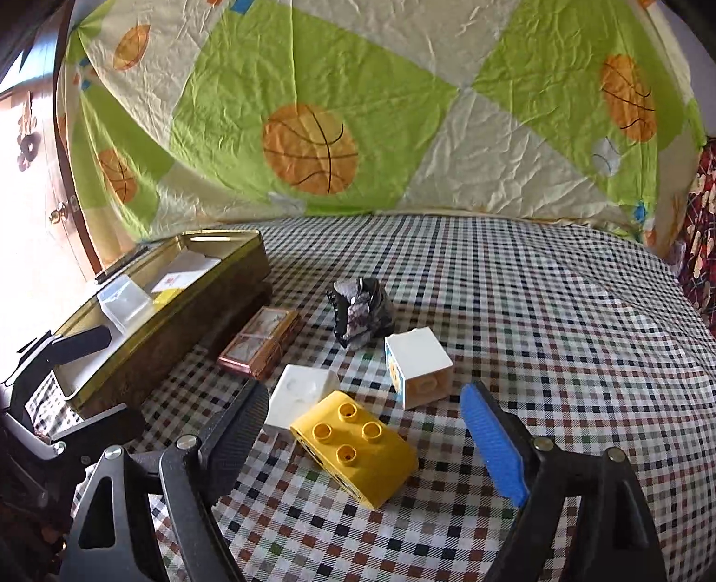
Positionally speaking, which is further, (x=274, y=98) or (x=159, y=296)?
(x=274, y=98)

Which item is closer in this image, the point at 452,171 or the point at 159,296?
the point at 159,296

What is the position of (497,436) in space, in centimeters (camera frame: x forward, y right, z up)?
(7.4, 4.4, -4.6)

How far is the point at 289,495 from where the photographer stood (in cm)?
12.3

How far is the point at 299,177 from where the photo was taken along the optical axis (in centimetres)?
42.7

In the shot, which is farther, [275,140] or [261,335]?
[275,140]

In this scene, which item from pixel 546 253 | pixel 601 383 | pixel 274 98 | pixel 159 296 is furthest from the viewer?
pixel 274 98

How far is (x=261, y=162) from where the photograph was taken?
0.423 meters

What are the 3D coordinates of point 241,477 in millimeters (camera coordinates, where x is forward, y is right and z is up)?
(132, -70, -109)

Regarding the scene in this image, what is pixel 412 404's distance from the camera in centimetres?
16.3

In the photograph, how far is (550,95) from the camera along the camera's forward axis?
0.886ft

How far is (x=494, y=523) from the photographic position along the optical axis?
0.094 m

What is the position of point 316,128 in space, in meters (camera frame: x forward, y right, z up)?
(0.380, -0.063, 0.246)

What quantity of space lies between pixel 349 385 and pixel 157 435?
153 mm

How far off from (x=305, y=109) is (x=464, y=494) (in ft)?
1.558

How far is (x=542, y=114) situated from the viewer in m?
0.292

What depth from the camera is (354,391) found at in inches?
7.22

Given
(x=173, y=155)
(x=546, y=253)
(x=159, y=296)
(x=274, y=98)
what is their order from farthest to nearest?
(x=173, y=155), (x=274, y=98), (x=546, y=253), (x=159, y=296)

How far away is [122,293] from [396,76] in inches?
17.91

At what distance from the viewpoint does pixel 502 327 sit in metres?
0.216

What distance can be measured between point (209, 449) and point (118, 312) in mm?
294

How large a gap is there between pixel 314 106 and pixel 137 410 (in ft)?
1.396

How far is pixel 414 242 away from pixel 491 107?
0.236 metres
